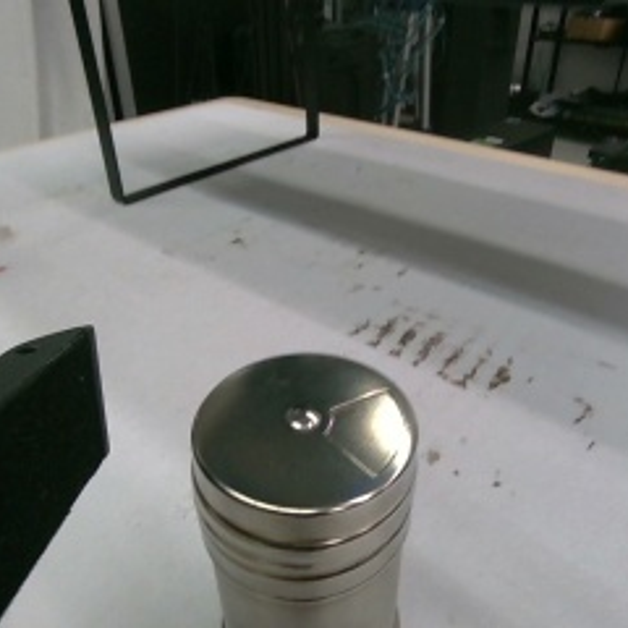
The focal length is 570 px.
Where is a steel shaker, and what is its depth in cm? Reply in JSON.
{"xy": [307, 493], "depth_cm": 9.0}
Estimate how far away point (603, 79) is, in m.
2.929
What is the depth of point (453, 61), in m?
2.326
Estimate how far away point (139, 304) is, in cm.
28.4
